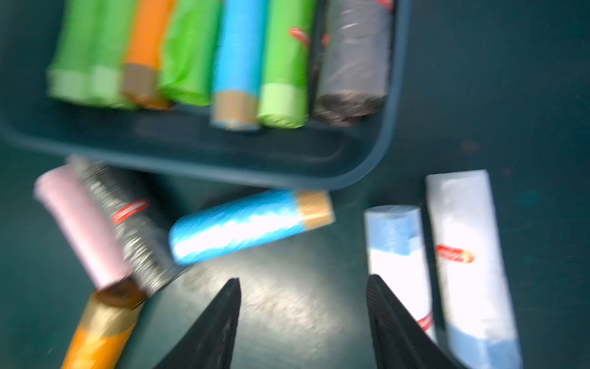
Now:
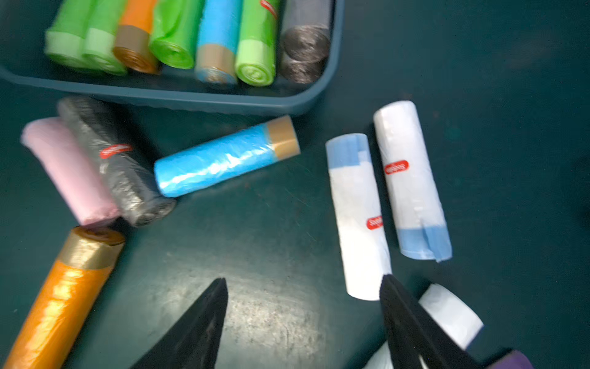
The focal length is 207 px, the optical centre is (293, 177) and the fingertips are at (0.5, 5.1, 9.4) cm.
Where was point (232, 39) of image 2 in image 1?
[254, 79]
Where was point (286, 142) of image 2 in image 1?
[319, 215]
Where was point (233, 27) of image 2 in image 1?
[256, 63]
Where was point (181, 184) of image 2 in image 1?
[200, 255]
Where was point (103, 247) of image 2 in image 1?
[123, 313]
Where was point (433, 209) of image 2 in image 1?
[503, 319]
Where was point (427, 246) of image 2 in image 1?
[491, 364]
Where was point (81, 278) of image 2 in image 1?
[103, 345]
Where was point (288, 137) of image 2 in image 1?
[321, 210]
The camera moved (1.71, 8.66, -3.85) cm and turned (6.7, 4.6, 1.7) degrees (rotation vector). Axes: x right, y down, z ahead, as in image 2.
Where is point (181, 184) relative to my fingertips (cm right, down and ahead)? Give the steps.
Same point in image 1: (200, 255)
Lens distortion: small
With the camera's turn undone = (200, 255) rotated by (-6.7, -4.6, -1.7) degrees = (176, 291)
Shift in y = 291 − 184 = 107 px
Pixels from centre = 291 − 177 = 114 px
Depth = (focal length × move down − pixels from centre × move ahead) ÷ shift = (207 × 8.66 − 114 × (-3.85)) ÷ 107 = (1792.62 − (-438.9)) ÷ 107 = 2231.52 ÷ 107 = 20.9 cm
Right of the camera = (x − centre x) × depth ÷ focal length = (181 − 293) × 20.9 ÷ 207 = -11.3 cm
Down from the camera = (y − centre y) × depth ÷ focal length = (184 − 177) × 20.9 ÷ 207 = 0.7 cm
From the fingertips = (right, down, depth) − fingertips = (-11.3, 0.7, 20.9) − (0.5, 5.1, 9.4) = (-11.8, -4.4, 11.5) cm
Between the fingers? no
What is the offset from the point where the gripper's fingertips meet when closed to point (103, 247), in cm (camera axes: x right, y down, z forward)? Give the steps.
Same point in image 1: (123, 313)
Lens distortion: small
With the camera's turn undone = (123, 313) rotated by (-6.7, -4.6, -1.7) degrees = (79, 370)
Shift in y = 370 − 247 = 123 px
Pixels from centre = 370 − 177 = 193 px
Depth = (focal length × move down − pixels from centre × move ahead) ÷ shift = (207 × 8.66 − 193 × (-3.85)) ÷ 123 = (1792.62 − (-743.05)) ÷ 123 = 2535.67 ÷ 123 = 20.6 cm
Right of the camera ≈ -18.9 cm
Down from the camera ≈ 6.5 cm
From the fingertips = (right, down, depth) − fingertips = (-18.9, 6.5, 20.6) − (0.5, 5.1, 9.4) = (-19.4, 1.4, 11.2) cm
Between the fingers? no
